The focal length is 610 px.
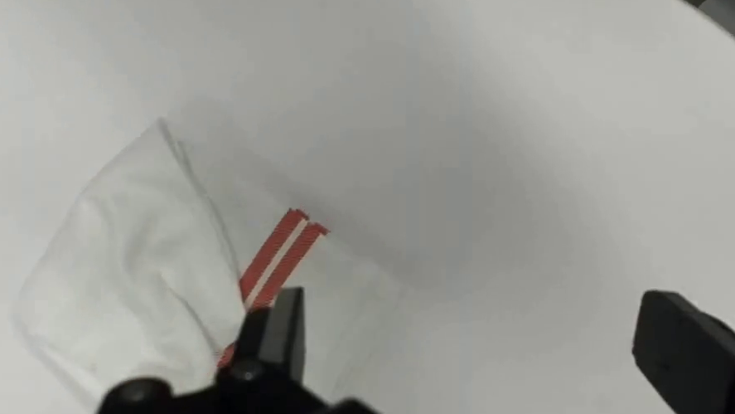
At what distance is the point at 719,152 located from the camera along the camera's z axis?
0.403 metres

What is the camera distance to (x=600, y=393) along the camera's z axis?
1.385 ft

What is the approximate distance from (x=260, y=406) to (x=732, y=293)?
16.43 inches

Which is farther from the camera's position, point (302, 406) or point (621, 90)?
point (621, 90)

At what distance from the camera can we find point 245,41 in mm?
367

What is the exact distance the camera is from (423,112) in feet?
1.253

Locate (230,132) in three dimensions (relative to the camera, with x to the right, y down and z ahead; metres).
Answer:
(-0.083, -0.045, 0.372)

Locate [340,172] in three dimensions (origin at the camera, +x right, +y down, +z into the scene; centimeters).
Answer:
(-1.7, -2.2, 38.2)

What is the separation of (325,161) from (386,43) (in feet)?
0.262

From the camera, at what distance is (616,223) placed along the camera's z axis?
404 mm

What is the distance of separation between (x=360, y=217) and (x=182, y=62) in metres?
0.142

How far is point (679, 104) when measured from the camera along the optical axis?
0.395 m

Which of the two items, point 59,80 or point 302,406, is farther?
point 59,80

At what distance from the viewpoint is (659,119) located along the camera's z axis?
1.298 ft

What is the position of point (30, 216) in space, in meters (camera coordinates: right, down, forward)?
(-0.205, 0.006, 0.366)

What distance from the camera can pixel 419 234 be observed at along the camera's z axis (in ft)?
1.289

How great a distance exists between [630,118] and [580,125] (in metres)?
0.032

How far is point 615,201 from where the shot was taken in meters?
0.402

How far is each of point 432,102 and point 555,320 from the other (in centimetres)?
16.9

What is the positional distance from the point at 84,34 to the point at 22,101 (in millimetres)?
54

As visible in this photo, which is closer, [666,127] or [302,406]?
[302,406]
